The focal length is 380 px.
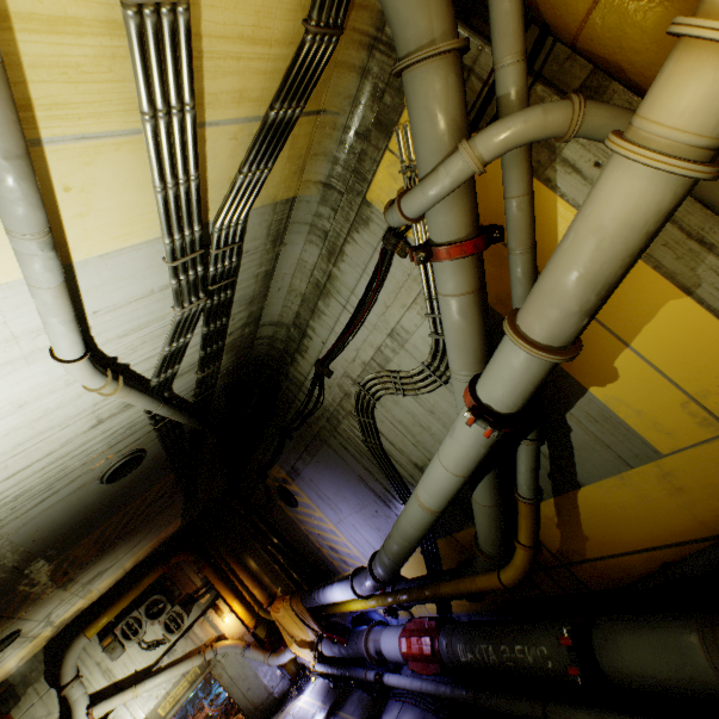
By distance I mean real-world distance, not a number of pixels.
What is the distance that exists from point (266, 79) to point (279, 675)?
1802 cm

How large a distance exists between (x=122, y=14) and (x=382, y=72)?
2536mm

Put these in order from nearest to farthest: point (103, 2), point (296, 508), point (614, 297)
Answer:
1. point (103, 2)
2. point (614, 297)
3. point (296, 508)

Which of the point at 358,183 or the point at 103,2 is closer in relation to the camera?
the point at 103,2

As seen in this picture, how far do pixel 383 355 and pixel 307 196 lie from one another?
256cm

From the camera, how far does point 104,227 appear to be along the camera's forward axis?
314 cm

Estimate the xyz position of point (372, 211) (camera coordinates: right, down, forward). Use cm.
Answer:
(16, -188, 483)

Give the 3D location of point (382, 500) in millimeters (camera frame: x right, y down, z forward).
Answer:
(474, 2997, 8188)

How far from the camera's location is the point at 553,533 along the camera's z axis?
18.7ft

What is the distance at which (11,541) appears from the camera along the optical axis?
229 inches

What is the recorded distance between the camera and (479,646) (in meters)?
6.32

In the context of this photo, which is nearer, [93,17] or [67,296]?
[93,17]

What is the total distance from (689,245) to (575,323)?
52.2 inches

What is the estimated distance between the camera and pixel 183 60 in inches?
99.6

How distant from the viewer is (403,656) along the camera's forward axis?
27.3 feet

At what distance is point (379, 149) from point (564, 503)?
5169 millimetres

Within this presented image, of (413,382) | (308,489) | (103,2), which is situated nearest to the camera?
(103,2)

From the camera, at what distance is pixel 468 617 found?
8.25m

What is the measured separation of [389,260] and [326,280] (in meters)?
1.32

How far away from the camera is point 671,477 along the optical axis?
167 inches

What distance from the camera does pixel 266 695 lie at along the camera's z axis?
13.9 m

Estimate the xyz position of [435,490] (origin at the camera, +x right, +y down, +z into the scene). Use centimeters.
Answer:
(96, 165, 485)

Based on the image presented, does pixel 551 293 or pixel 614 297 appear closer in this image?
pixel 551 293
